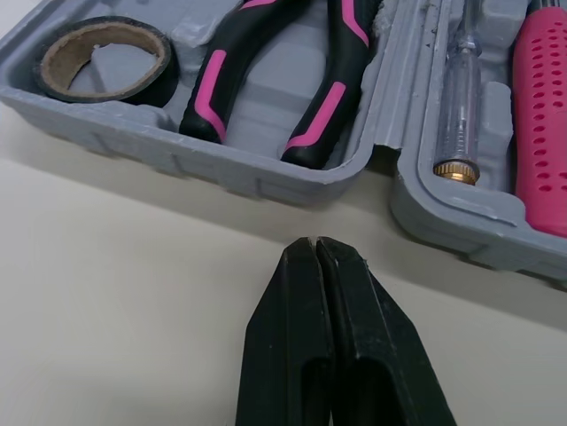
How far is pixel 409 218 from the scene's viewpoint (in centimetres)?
9.6

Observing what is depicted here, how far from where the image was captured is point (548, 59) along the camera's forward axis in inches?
4.76

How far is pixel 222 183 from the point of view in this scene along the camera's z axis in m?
0.105

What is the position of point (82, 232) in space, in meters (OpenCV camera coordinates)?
(-0.060, 0.006, 0.103)

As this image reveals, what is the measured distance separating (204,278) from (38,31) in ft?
0.336

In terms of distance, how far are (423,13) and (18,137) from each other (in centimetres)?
15.1

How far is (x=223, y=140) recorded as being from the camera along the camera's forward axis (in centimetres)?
11.1

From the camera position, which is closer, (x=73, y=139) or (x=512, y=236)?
(x=512, y=236)

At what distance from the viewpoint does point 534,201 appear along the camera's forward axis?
9.7cm

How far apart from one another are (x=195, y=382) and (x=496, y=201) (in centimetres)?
9.0

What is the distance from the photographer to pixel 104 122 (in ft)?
0.319

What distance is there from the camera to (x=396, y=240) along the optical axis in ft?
0.347

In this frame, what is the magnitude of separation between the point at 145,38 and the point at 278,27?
0.161 feet

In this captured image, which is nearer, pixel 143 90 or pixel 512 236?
pixel 512 236

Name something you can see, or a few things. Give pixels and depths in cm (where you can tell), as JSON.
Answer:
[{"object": "open tool case", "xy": [231, 169], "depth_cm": 9.6}, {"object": "tape roll", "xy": [112, 88], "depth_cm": 11.5}, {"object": "clear-handled screwdriver", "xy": [461, 98]}, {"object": "pliers", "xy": [331, 98], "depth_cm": 10.7}]

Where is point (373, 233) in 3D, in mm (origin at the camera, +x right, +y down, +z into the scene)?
(27, 6, 106)

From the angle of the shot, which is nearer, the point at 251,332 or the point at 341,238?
the point at 251,332

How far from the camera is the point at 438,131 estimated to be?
0.113 meters
